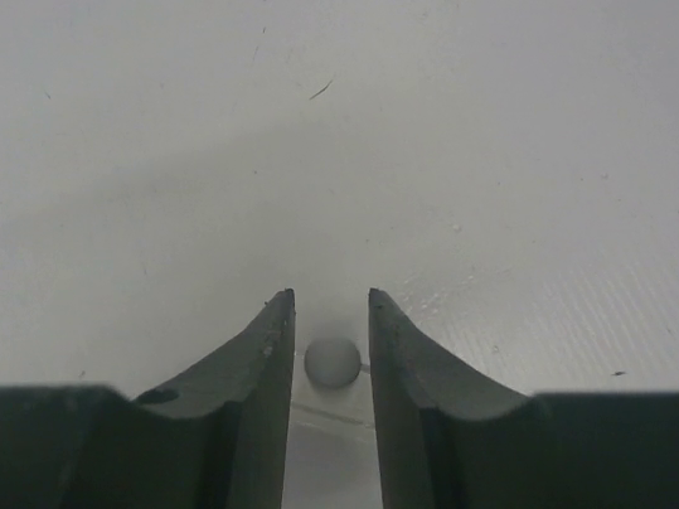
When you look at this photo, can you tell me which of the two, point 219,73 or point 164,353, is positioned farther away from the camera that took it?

Point 219,73.

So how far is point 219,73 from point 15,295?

5.4 inches.

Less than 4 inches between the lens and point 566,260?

Nope.

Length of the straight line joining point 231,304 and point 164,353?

1.3 inches.

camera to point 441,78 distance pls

9.1 inches.

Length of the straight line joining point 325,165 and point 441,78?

2.8 inches.

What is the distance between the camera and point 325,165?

8.7 inches.

